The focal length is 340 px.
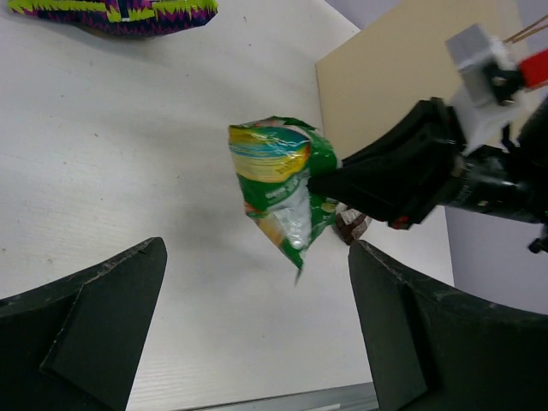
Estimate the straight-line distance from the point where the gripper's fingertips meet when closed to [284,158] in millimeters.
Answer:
132

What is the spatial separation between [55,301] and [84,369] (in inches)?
0.86

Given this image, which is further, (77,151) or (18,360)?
(77,151)

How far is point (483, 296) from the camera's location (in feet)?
2.447

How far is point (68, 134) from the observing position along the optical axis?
327mm

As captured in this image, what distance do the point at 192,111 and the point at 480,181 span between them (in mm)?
322

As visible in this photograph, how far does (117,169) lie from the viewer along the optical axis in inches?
13.78

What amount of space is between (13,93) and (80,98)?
0.055 meters

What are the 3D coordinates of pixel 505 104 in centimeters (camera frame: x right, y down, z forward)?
(15.4, -6.7, 21.5)

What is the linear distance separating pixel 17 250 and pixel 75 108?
5.83 inches

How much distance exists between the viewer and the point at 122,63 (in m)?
0.377

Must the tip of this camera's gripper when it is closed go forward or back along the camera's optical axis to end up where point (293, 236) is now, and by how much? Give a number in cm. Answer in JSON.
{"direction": "forward", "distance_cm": 14.2}

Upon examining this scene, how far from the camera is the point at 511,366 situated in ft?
0.175

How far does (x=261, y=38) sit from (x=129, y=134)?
286 mm

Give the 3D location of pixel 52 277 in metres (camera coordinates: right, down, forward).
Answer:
(-0.190, 0.061, 0.295)

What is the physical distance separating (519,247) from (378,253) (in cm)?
77.8

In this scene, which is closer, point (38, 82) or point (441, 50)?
point (38, 82)

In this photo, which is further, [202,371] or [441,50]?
[441,50]

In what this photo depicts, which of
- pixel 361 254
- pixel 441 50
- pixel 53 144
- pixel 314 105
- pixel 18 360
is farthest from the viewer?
pixel 314 105

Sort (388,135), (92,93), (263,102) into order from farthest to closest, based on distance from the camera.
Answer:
(263,102) → (92,93) → (388,135)

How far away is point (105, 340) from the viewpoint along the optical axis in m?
0.098

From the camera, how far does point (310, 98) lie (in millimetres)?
571

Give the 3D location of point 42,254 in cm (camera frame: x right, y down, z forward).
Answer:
(-19.9, 4.1, 29.4)

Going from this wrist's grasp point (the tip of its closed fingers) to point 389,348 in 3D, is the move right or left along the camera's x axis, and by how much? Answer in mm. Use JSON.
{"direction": "right", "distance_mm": 42}

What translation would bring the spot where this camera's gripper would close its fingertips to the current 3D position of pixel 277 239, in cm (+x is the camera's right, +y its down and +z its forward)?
(1.4, 1.0, 14.7)

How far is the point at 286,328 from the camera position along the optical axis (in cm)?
43.9

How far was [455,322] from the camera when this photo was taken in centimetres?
6.4
